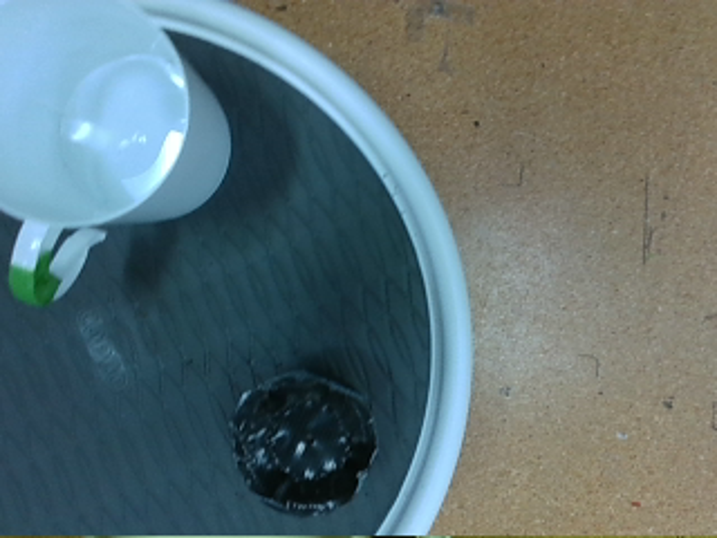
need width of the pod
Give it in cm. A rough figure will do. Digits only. 5
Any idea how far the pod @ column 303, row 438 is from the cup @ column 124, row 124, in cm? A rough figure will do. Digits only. 14
